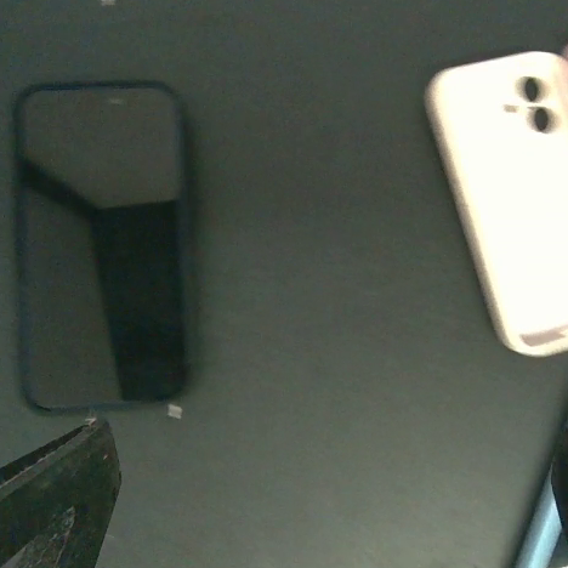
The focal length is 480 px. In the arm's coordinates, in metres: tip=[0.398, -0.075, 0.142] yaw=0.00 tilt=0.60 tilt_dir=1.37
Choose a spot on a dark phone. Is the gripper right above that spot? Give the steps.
Dark phone: pixel (102, 182)
Spot straight below the gripper: (302, 396)
Error right in the picture ≈ -0.094 m
Error up in the picture ≈ 0.098 m
Picture right, in the arm's axes = (cos(yaw), sin(yaw)) = (cos(0.00), sin(0.00)) = (1.000, 0.000)
Picture up, in the arm's axes = (-sin(yaw), cos(yaw)) = (0.000, 1.000)
Move = error right × picture right + error up × picture up = -0.094 × (1.000, 0.000) + 0.098 × (0.000, 1.000) = (-0.094, 0.098) m
New position = tip + move = (0.398, -0.075) + (-0.094, 0.098) = (0.304, 0.023) m
Distance to move = √((-0.094)² + 0.098²) = 0.136 m
Lined up (within 0.02 m)? 0.136 ≥ 0.02, so no
